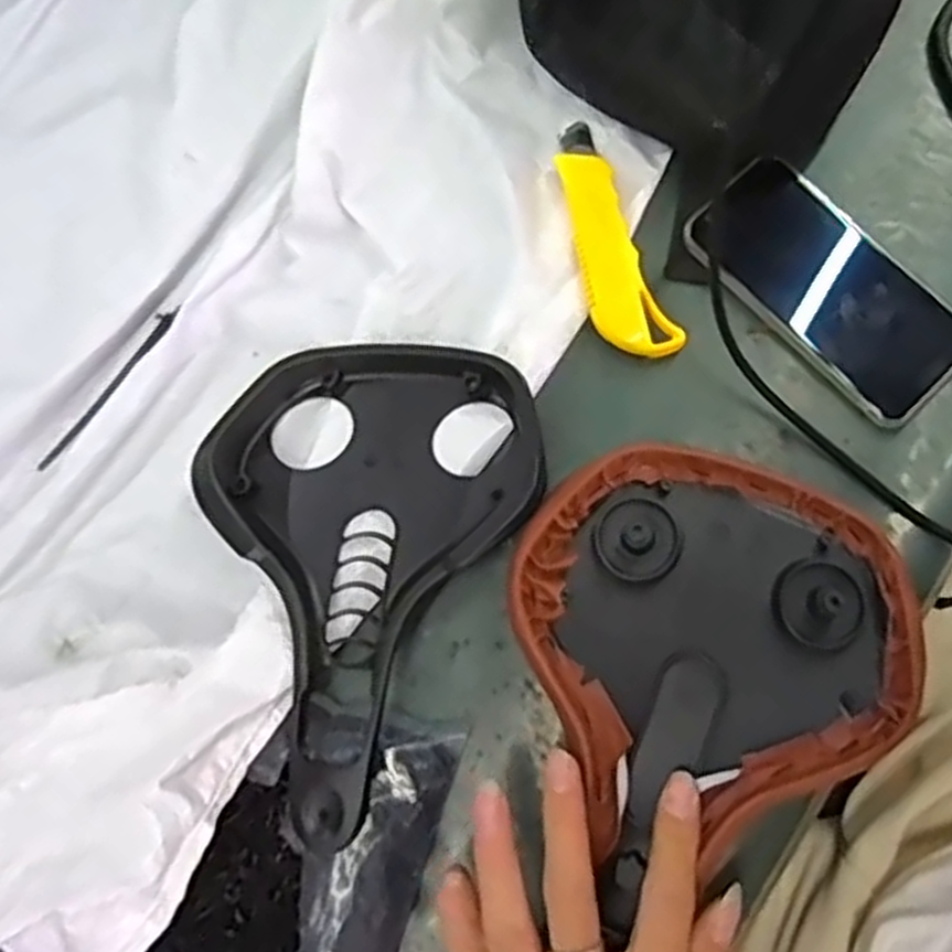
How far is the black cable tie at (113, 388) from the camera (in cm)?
48.1
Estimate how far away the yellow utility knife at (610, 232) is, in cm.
49.9
